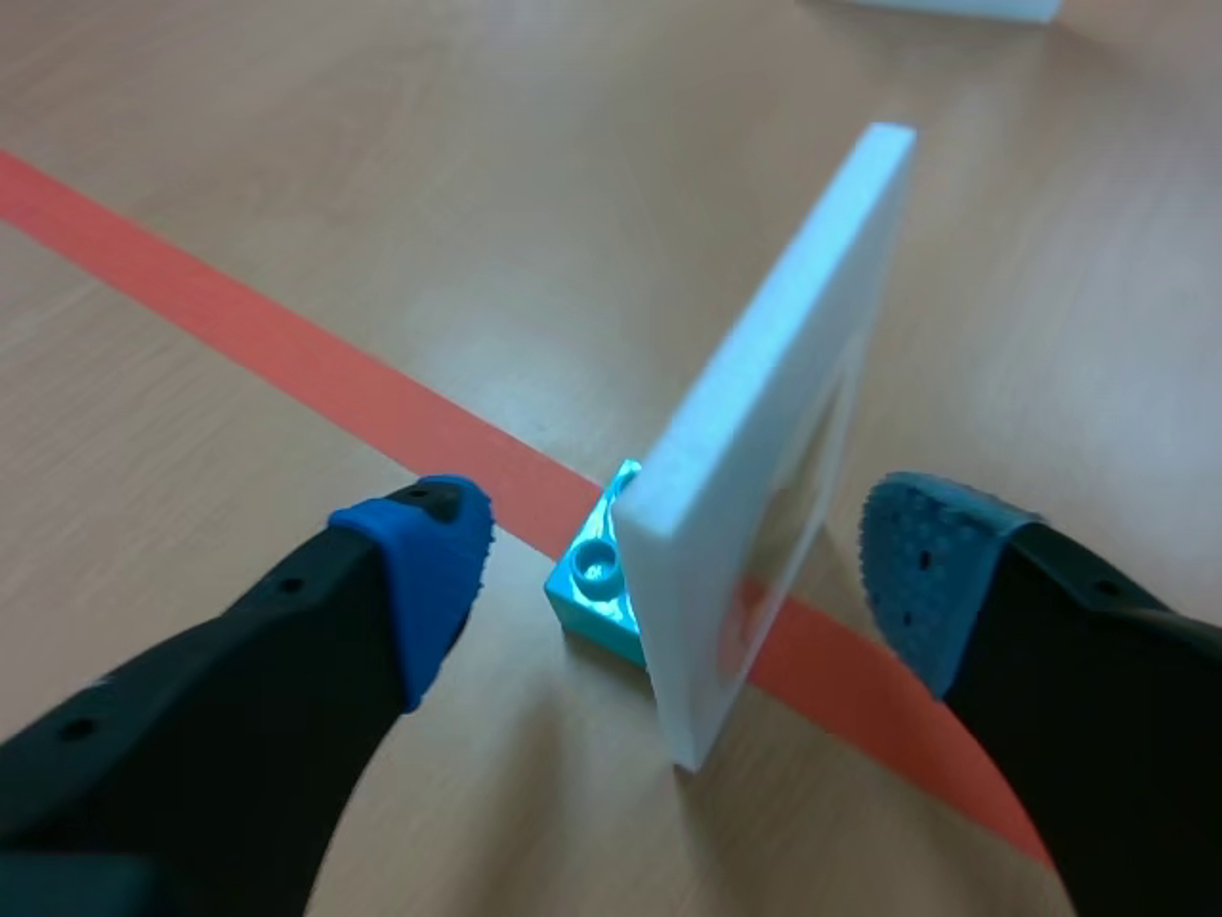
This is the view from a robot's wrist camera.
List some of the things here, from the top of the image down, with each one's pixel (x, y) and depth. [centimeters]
white plastic object: [718, 522], 7.2 cm
shiny teal block: [587, 591], 12.8 cm

